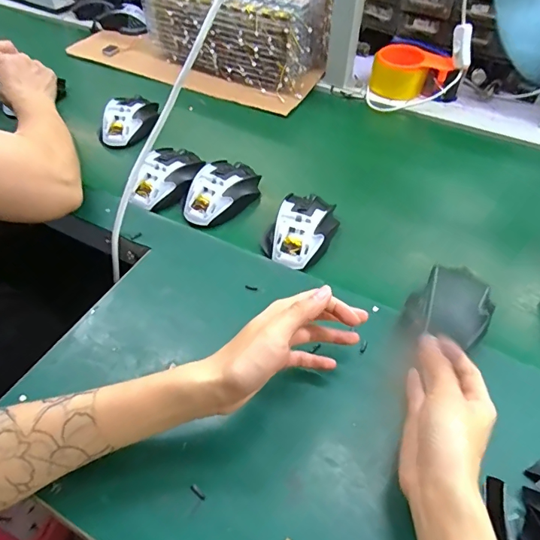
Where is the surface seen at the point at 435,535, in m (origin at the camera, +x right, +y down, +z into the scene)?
(0.104, 0.166, 0.276)

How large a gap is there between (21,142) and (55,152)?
0.113ft

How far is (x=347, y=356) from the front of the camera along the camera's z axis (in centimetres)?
41.7

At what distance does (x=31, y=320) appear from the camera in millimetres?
741

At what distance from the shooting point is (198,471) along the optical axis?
0.347 meters

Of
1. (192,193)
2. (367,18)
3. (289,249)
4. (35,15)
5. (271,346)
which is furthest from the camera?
(35,15)

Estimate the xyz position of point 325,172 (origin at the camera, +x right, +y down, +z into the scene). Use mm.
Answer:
(89, -156, 707)

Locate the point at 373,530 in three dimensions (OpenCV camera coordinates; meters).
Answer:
(0.074, 0.187, 0.316)

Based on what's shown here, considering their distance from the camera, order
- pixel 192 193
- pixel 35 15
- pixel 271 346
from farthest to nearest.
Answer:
1. pixel 35 15
2. pixel 192 193
3. pixel 271 346

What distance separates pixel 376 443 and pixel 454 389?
0.084 m

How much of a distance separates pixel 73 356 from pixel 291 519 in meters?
0.246

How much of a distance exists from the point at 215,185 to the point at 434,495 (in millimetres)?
400

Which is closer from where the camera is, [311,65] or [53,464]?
[53,464]

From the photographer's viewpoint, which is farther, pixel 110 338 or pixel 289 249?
pixel 289 249

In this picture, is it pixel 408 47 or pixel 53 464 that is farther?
pixel 408 47

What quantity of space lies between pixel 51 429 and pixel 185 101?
1.849 ft

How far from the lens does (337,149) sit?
718 mm

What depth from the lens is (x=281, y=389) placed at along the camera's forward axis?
401mm

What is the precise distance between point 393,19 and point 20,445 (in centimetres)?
83.2

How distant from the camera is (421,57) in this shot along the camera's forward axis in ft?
2.368

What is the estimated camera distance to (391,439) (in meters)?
0.359

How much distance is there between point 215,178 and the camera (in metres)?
0.547

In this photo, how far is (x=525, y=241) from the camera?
668 millimetres
